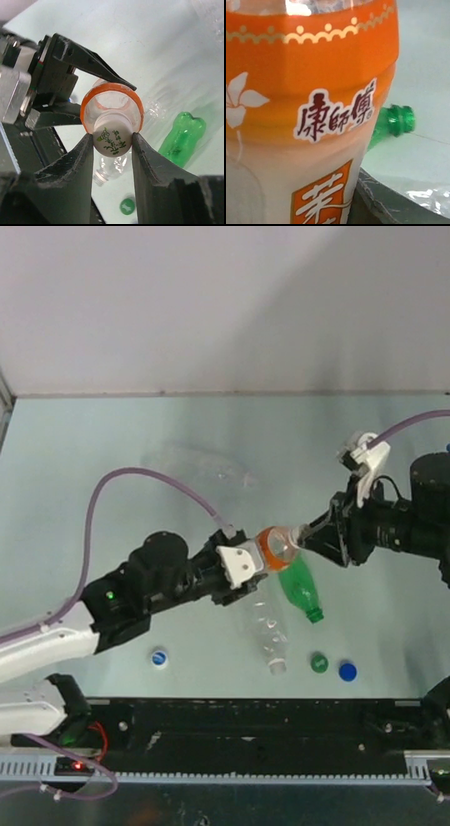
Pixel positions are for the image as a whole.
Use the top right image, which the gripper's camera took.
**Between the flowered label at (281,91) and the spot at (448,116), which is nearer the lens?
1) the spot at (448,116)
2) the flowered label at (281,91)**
2

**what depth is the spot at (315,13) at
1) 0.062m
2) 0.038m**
1

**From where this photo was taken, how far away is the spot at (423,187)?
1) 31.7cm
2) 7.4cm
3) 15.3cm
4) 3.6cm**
1

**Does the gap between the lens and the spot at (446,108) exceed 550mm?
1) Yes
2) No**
2

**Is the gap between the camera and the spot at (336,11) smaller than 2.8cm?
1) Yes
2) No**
2

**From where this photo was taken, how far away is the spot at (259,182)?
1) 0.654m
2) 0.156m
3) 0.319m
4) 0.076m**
4

